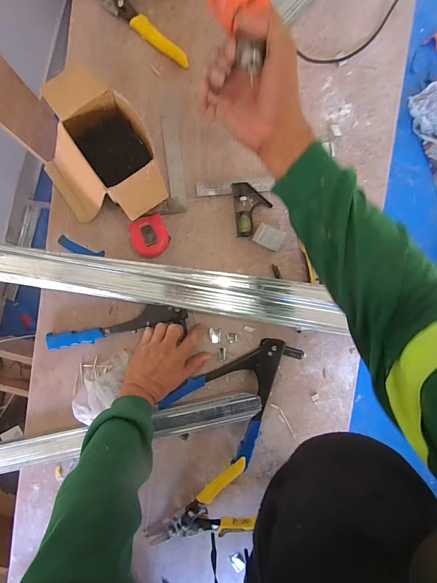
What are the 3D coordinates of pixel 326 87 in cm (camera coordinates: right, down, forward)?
(19.0, -35.8, 59.9)

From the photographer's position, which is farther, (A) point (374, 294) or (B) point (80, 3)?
(B) point (80, 3)

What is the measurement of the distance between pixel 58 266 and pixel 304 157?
1.235 ft

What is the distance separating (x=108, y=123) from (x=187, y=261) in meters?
0.253

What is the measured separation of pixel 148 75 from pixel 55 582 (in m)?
0.682

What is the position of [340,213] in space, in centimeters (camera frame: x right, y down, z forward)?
(12.9, -8.1, 34.7)

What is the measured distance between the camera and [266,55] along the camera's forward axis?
1.172ft

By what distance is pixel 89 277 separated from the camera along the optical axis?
479 mm

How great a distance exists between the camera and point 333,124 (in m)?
0.597

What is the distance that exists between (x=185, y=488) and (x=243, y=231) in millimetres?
484

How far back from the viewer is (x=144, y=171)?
472 mm

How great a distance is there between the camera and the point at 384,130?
24.27 inches

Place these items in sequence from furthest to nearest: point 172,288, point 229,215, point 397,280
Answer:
1. point 229,215
2. point 172,288
3. point 397,280

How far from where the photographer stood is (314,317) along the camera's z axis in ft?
1.735

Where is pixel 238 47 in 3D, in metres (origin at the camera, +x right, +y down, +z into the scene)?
(0.020, -0.262, 0.363)

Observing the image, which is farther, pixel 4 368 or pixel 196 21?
pixel 4 368

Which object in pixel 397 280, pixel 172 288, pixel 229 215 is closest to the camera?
pixel 397 280

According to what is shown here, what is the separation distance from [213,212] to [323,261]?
0.258 meters

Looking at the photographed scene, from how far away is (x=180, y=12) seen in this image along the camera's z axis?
1.839 ft

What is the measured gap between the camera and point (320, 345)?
0.587m

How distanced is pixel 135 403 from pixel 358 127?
2.028 ft

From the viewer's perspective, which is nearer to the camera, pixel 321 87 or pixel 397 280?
pixel 397 280

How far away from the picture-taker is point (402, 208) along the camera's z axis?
4.659 feet
